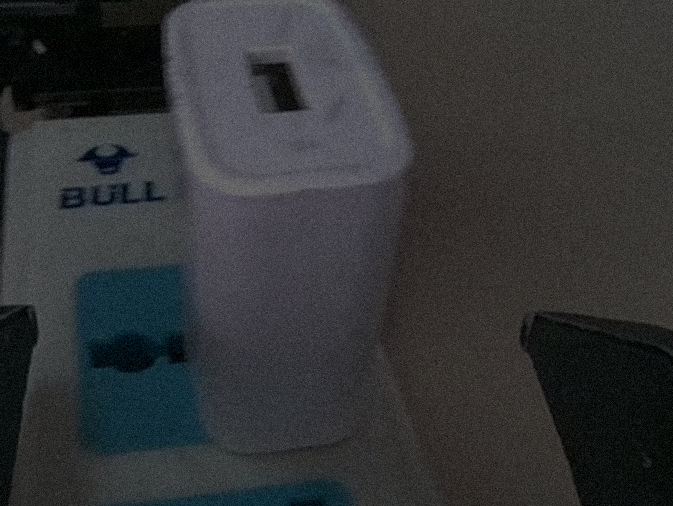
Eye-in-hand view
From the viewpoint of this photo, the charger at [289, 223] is 9 centimeters away.
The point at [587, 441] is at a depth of 9 centimeters.
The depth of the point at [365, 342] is 11 centimeters.
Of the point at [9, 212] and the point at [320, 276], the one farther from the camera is the point at [9, 212].
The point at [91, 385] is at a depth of 12 centimeters.
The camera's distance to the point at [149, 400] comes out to 12 centimeters.
